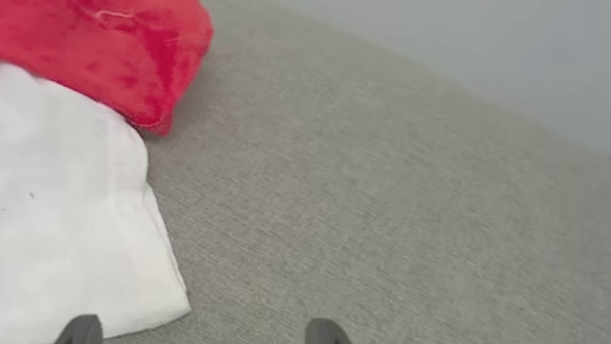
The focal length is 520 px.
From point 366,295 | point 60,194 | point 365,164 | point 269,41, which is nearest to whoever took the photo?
point 60,194

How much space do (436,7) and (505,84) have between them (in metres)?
0.106

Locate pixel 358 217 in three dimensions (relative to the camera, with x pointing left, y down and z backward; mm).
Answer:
(-24, 22, -254)

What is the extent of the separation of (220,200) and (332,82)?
0.409ft

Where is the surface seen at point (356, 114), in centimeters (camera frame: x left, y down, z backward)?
(-2.7, -3.1, -30.9)

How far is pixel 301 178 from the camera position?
25.9 centimetres

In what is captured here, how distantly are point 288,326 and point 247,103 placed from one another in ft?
0.431

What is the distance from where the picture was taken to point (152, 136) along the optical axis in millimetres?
249

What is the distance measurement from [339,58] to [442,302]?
7.13 inches

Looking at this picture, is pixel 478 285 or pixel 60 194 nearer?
pixel 60 194

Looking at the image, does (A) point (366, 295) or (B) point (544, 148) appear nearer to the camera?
(A) point (366, 295)

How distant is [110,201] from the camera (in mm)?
199

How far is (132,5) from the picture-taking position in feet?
0.774

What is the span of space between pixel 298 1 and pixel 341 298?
0.456 meters

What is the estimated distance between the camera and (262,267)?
21.8 centimetres

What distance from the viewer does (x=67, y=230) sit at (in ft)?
0.604

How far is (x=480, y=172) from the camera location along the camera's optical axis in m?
0.309

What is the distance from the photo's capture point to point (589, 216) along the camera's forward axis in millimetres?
314

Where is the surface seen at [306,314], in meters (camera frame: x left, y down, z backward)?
(-0.001, 0.058, -0.210)

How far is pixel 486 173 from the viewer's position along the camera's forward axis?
310mm

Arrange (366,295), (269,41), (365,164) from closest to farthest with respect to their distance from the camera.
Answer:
(366,295) < (365,164) < (269,41)

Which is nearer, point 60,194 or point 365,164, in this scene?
point 60,194

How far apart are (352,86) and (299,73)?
3.3 centimetres
